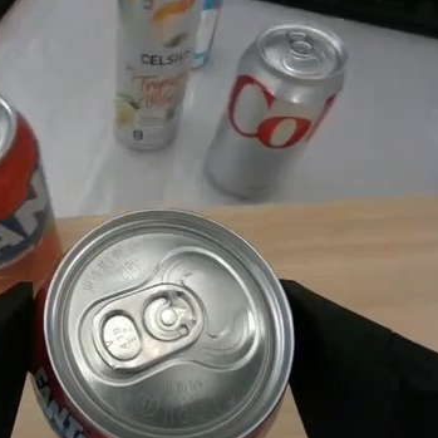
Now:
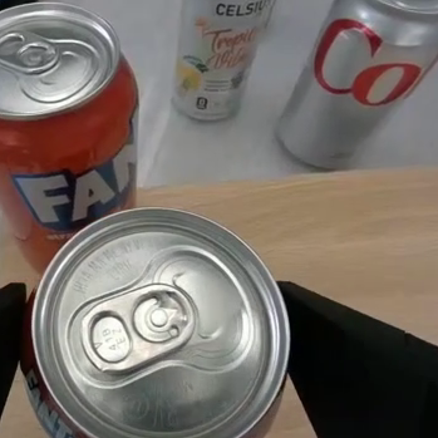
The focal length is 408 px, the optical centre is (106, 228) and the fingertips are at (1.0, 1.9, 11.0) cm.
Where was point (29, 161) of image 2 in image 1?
out of view
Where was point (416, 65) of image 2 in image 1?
[305, 119]
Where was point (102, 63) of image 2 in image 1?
[2, 133]
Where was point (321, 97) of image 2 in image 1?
[237, 137]
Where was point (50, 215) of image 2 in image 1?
out of view
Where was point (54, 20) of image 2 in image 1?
out of view
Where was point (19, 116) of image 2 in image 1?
out of view
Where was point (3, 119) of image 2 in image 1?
out of view
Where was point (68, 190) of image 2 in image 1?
out of view
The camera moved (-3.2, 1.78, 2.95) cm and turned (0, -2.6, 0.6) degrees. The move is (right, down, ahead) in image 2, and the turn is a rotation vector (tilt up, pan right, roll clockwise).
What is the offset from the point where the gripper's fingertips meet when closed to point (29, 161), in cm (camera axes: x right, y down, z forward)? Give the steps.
Match in image 1: out of view, so can't triangulate
Depth by eye ≈ 12.9 cm
Right of the camera = (x - centre x) × depth / focal length = (29 - 106) × 12.9 / 408 = -2.4 cm
Down from the camera = (y - centre y) × depth / focal length = (161 - 228) × 12.9 / 408 = -2.1 cm
Offset = (right, down, depth) - fingertips = (-2.4, -2.1, 12.9) - (1.0, 1.9, 11.0) = (-3.4, -4.0, 1.9) cm
Is that point where the fingertips would close? no
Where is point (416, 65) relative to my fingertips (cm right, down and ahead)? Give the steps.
Match in image 1: (305, 119)
Lens distortion: small
Without the rotation = (305, 119) rotated by (0, 2.6, -0.6) degrees = (327, 114)
Disparity in x = 327 - 416 = -89 px
Pixels from centre = 327 - 106 = 221 px
Depth = (focal length × move right - pixels from centre × move ahead) / disparity = (408 × (-3.2) - 221 × 2.95) / (-89) = (-1305.6 - 651.95) / (-89) = -1957.55 / (-89) = 22.0 cm
Right of the camera ≈ 17.0 cm
Down from the camera ≈ -8.9 cm
Offset = (right, down, depth) - fingertips = (17.0, -8.9, 22.0) - (1.0, 1.9, 11.0) = (16.0, -10.8, 11.0) cm
Is that point where the fingertips would close? no
